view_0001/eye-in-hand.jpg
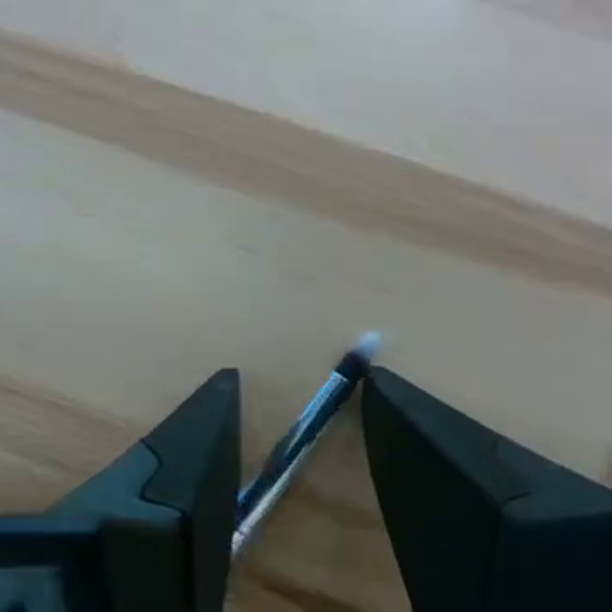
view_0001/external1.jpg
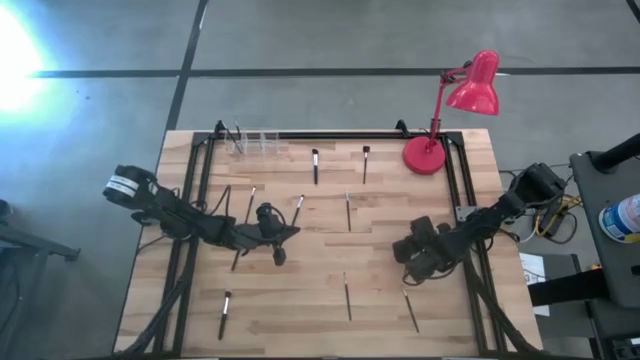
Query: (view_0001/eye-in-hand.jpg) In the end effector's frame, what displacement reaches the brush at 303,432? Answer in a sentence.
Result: To touch the brush at 303,432, the robot must shift its gripper 0.2 centimeters to the left, 0.7 centimeters down and 0.3 centimeters back.
